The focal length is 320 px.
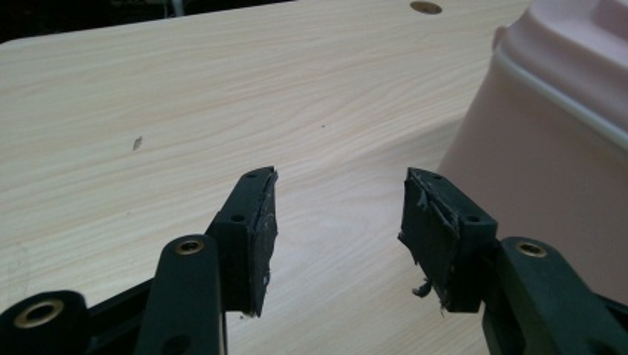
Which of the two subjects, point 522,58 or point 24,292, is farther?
point 24,292

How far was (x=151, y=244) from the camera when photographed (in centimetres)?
20.9

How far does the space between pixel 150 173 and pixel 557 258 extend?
9.92 inches

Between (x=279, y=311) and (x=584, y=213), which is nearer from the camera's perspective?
(x=584, y=213)

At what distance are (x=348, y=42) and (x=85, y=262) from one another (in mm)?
356

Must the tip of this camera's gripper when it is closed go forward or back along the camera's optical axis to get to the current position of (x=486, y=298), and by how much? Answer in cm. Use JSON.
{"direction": "back", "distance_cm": 4.0}

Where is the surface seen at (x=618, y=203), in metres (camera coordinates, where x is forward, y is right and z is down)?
(0.129, 0.124, 0.011)

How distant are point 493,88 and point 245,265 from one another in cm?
15.6

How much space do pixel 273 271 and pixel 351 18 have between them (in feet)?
1.254

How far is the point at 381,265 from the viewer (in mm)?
211

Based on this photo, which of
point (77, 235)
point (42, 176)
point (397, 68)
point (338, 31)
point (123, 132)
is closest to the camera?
point (77, 235)

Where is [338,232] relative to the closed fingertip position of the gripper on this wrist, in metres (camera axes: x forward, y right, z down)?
(0.112, 0.007, 0.033)

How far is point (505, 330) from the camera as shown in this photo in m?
0.064

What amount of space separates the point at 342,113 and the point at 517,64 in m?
0.175

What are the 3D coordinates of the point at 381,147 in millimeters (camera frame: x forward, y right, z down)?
(284, 61, -26)

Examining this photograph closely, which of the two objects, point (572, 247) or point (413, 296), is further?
point (413, 296)

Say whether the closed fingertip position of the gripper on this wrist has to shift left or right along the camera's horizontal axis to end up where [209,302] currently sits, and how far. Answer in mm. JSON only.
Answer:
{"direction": "left", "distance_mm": 29}

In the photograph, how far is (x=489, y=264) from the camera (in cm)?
7.1

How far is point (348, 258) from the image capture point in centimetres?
21.3

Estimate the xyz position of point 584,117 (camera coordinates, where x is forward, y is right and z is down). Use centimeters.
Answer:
(12.6, 10.7, -2.3)

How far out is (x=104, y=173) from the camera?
0.242m

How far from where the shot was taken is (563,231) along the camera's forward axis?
153mm

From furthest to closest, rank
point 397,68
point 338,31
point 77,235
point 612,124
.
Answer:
point 338,31, point 397,68, point 77,235, point 612,124

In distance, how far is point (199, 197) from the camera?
235mm

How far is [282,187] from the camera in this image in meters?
0.247

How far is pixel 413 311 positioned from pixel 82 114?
31.2cm

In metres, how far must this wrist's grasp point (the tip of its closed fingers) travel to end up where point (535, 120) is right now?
0.104
